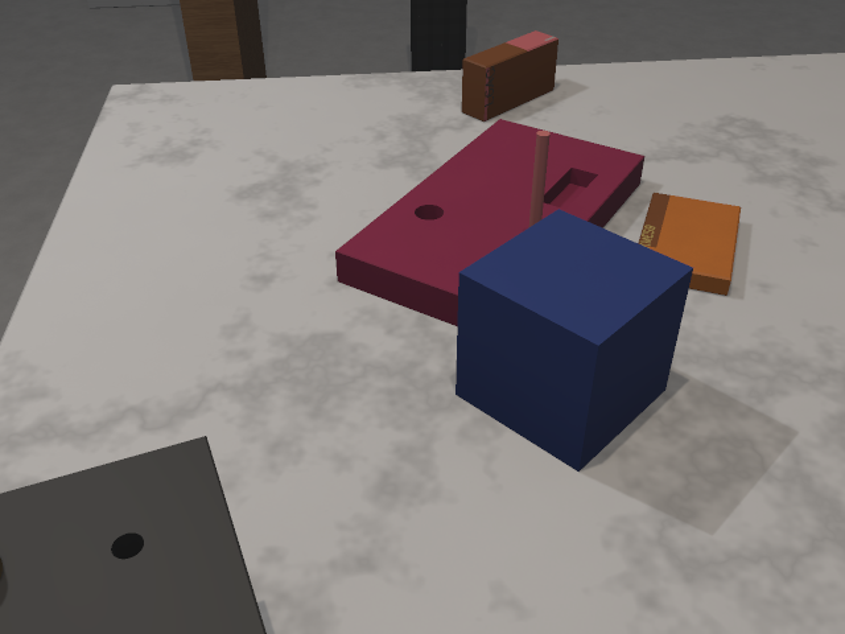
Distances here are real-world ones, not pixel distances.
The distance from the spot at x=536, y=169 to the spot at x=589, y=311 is 10 centimetres.
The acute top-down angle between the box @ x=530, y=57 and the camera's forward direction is 46°.
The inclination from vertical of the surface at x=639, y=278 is 90°.
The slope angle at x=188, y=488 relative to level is 0°.
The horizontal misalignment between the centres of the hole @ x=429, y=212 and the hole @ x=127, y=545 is 24 centimetres.
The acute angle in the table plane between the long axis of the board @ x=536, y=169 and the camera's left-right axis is 58°.
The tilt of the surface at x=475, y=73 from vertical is 0°.
